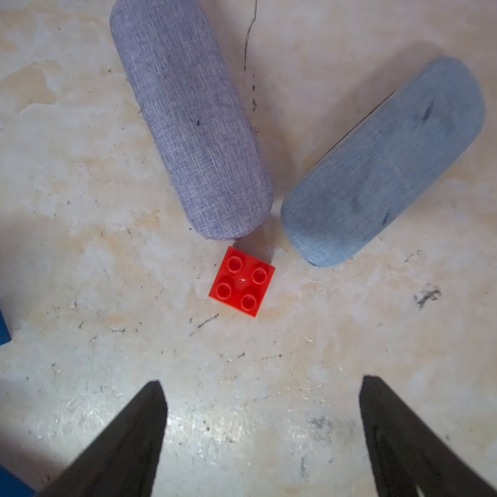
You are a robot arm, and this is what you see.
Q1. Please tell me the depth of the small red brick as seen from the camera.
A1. Looks like 6.8 inches.

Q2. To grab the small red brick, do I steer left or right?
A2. I'm going with left.

